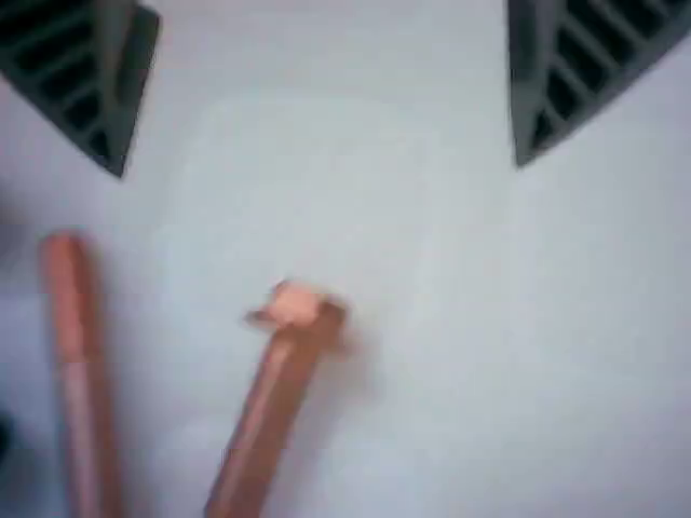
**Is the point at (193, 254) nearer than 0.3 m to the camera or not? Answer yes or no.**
yes

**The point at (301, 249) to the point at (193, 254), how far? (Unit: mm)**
45 mm

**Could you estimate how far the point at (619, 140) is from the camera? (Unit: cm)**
19.2 cm

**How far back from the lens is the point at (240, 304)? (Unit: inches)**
8.4 in

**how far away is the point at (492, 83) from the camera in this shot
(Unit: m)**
0.186 m

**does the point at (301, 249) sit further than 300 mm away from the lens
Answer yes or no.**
no

